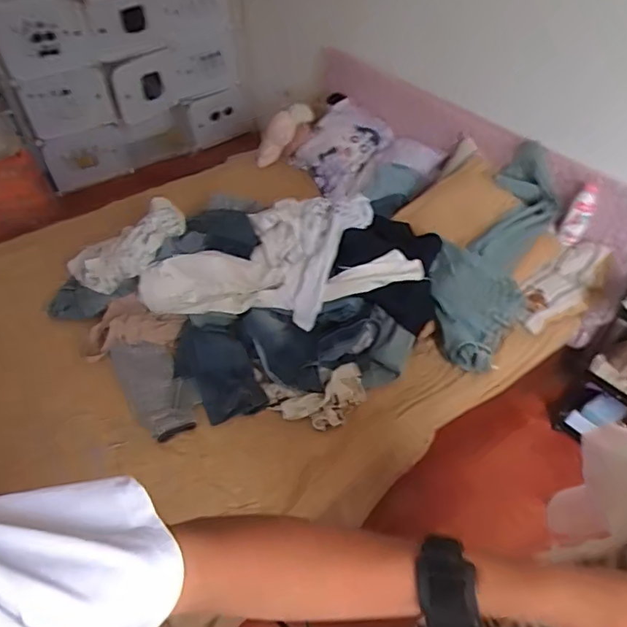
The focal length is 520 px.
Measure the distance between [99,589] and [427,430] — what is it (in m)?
1.143

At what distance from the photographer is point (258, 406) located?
1.374 m

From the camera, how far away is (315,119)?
2146 mm

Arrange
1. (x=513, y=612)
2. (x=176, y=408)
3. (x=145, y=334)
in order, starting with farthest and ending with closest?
(x=145, y=334), (x=176, y=408), (x=513, y=612)

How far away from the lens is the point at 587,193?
149.3 cm

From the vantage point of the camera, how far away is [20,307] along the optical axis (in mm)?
1602

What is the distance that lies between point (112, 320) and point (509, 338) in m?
1.134

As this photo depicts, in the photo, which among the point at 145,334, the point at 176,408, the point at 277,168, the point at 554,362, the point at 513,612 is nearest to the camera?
the point at 513,612

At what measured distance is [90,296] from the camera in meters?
1.604

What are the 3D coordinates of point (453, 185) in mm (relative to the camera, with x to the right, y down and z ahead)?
(472, -433, 1764)

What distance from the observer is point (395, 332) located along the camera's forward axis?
1.414 meters

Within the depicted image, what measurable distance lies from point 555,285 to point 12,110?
2447mm

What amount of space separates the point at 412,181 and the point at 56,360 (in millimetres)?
1363

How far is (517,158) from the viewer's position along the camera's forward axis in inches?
65.30

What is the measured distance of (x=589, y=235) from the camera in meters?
1.556

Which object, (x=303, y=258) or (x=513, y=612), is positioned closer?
(x=513, y=612)

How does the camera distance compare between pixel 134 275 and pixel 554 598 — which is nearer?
pixel 554 598

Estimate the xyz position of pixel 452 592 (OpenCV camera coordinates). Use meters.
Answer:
(0.087, 0.173, 0.329)

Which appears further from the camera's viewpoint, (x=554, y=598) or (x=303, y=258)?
(x=303, y=258)

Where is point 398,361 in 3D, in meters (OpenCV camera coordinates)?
(0.230, 0.130, 1.419)

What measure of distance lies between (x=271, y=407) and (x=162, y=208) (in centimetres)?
75.4

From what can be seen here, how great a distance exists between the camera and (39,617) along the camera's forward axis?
279 mm

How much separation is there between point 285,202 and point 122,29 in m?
1.493
